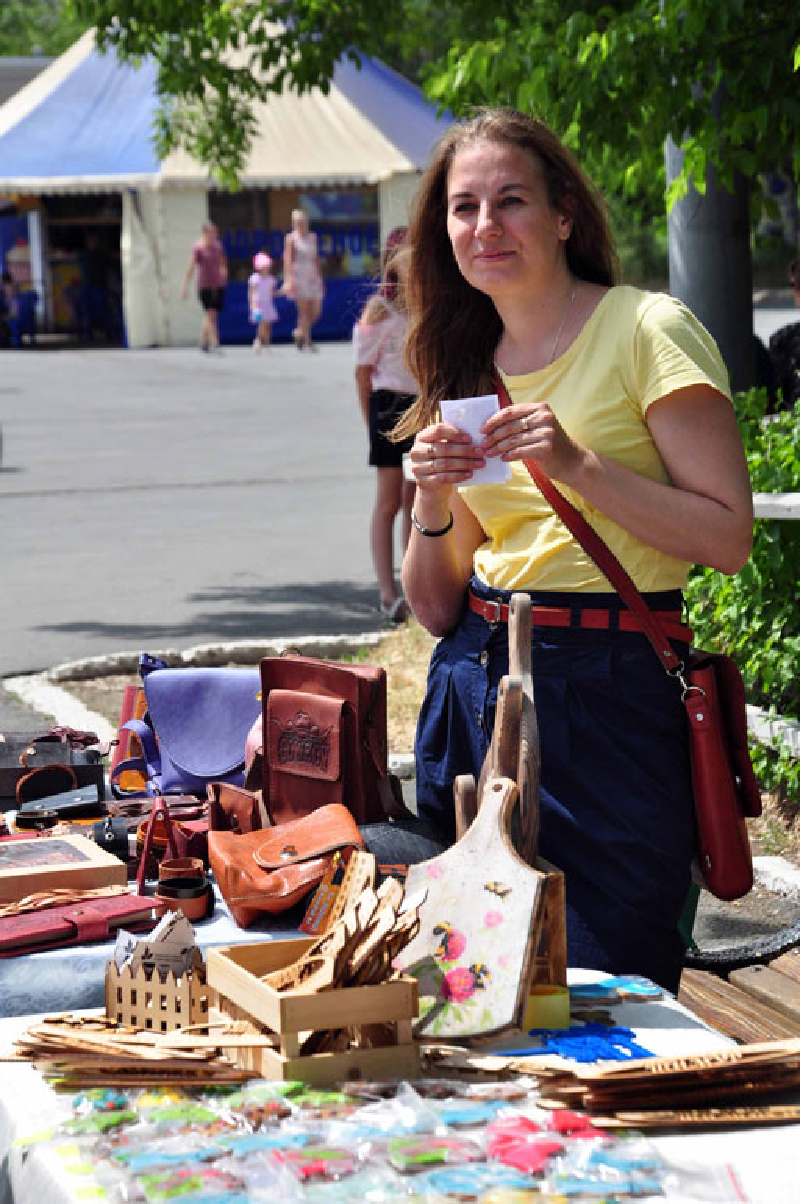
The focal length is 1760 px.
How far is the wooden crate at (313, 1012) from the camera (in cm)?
216.4
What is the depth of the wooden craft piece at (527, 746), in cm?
247.9
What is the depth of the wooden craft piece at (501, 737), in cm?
248.6
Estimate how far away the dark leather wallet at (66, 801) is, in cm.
390.0
